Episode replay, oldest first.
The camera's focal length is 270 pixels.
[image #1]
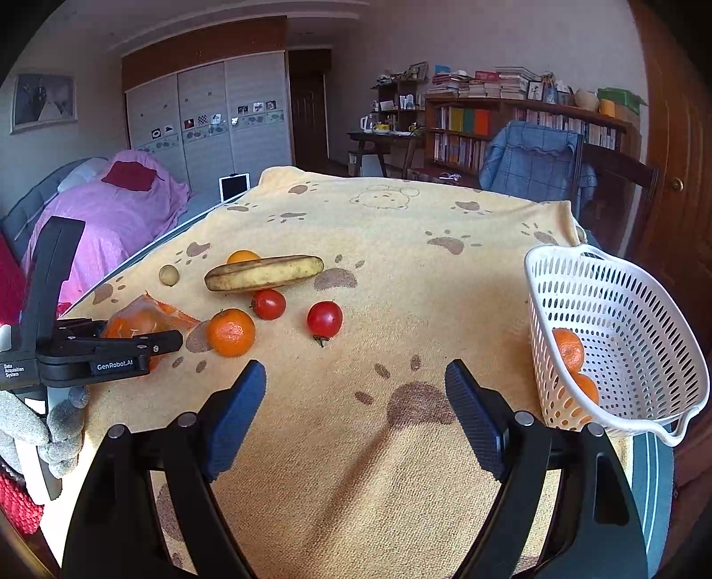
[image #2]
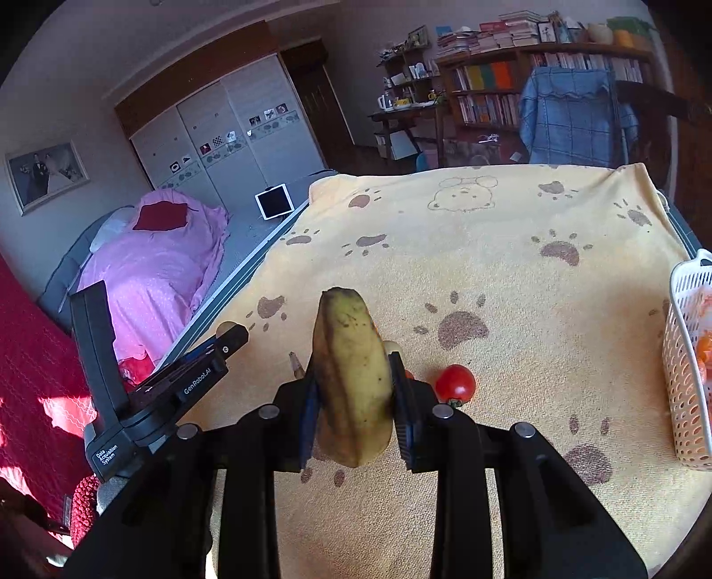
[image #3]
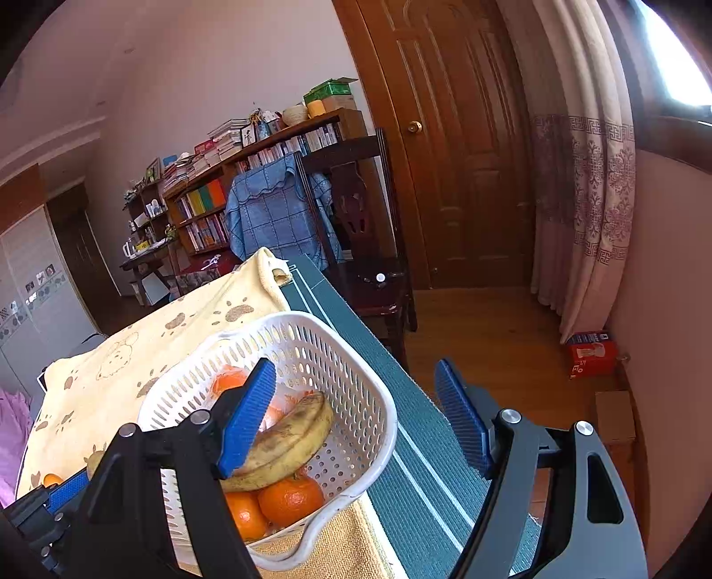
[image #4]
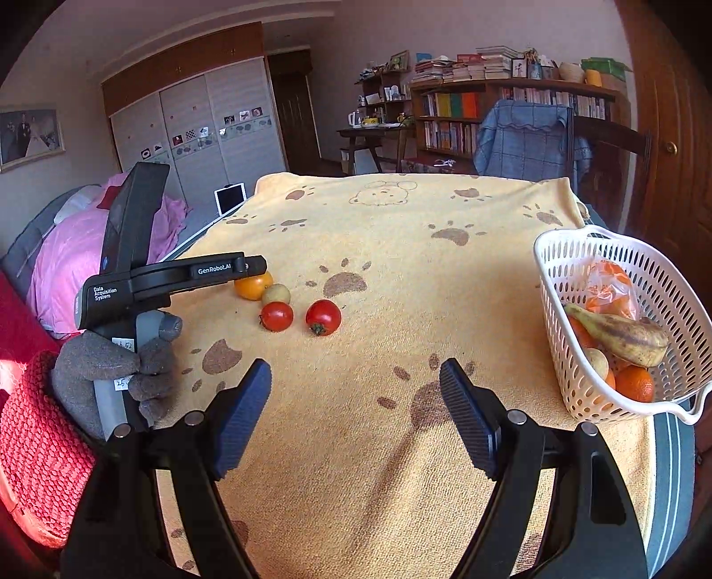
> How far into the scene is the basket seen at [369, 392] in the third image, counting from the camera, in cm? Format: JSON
{"estimate_cm": 13.9}
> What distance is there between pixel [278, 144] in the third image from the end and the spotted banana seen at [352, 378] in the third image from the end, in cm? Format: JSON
{"estimate_cm": 379.1}
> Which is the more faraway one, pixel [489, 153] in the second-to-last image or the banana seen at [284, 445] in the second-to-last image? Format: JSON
{"estimate": "pixel [489, 153] in the second-to-last image"}
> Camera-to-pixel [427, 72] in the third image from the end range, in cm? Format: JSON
{"estimate_cm": 176.3}
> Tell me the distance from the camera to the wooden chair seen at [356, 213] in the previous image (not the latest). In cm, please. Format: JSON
{"estimate_cm": 113.8}
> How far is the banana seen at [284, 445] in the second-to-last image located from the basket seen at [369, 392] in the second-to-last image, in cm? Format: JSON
{"estimate_cm": 5.6}
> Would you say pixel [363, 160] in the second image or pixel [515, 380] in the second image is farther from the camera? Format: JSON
{"estimate": "pixel [363, 160] in the second image"}
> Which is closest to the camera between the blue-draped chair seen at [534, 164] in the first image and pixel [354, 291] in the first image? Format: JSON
{"estimate": "pixel [354, 291] in the first image"}
